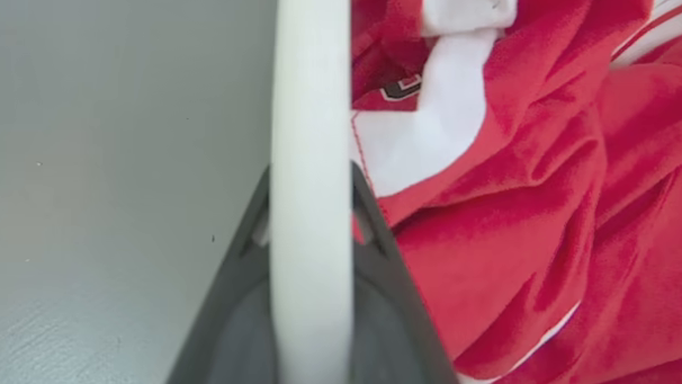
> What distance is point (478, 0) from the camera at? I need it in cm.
about 13.3 centimeters
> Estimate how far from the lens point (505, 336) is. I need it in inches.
about 6.9 inches
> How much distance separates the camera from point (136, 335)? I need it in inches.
about 9.1 inches
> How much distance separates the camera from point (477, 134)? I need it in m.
about 0.131 meters
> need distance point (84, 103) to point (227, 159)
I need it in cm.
about 6.1 centimeters
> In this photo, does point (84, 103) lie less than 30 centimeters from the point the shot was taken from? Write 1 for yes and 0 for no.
1
